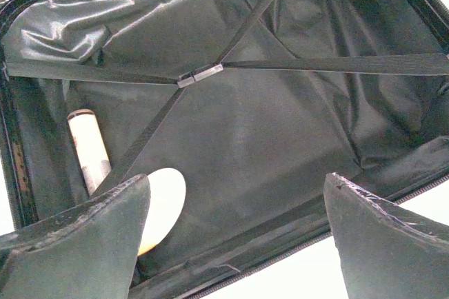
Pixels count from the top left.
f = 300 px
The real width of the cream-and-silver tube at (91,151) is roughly 1.2 inches.
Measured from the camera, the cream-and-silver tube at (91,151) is 13.7 inches away.
